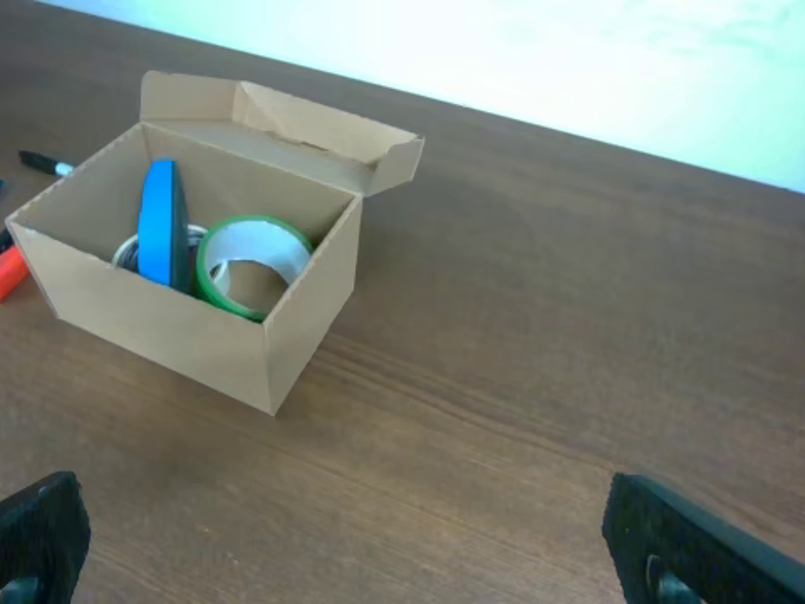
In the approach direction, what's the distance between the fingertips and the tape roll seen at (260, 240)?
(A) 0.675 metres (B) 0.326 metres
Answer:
B
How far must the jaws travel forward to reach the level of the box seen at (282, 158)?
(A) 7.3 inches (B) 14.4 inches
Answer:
B
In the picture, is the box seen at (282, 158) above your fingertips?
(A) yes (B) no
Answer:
A
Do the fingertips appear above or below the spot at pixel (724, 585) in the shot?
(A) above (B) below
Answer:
A
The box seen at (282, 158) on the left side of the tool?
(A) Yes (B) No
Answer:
A
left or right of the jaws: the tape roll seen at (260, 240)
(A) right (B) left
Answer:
B
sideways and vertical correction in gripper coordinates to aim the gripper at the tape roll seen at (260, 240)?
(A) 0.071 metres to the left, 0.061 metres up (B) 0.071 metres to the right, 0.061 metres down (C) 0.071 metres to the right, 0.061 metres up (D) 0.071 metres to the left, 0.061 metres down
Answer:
D
